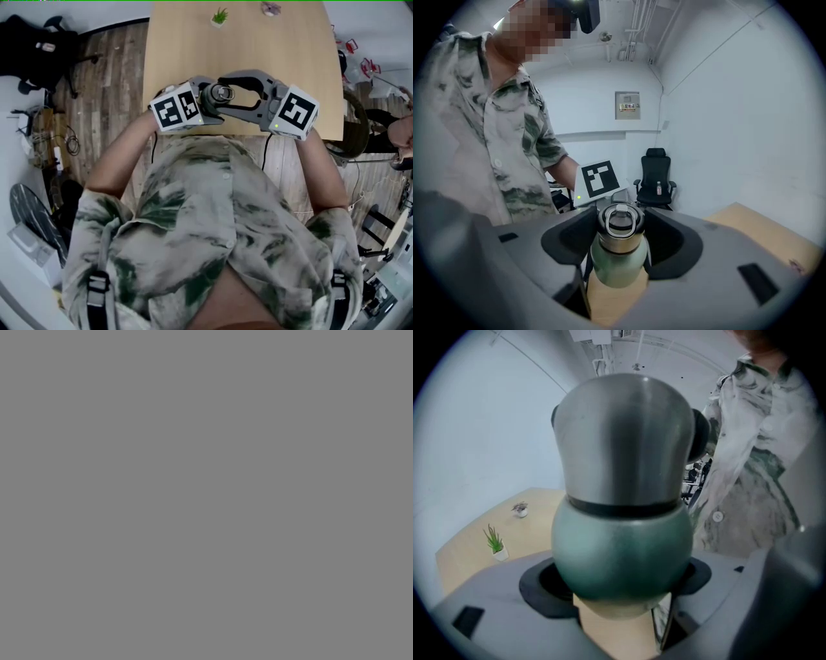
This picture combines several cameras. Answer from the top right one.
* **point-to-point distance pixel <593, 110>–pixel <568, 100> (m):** 0.61
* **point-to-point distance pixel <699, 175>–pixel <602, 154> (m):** 1.70
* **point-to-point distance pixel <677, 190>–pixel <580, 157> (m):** 1.99
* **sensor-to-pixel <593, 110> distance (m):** 1.76
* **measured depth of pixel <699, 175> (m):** 1.03
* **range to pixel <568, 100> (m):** 1.69
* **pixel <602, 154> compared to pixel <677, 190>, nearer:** pixel <677, 190>
